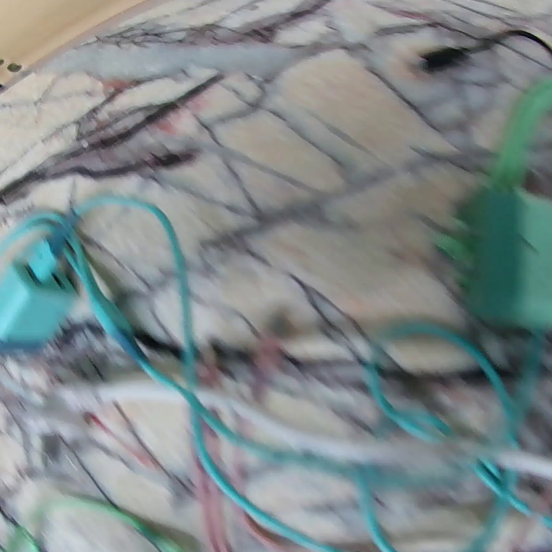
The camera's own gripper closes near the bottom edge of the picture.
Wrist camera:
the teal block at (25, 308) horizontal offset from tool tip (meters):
0.098 to the left
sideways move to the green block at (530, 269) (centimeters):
9.1 to the right
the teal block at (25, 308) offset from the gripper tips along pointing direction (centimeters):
12.3
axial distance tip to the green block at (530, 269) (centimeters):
4.6
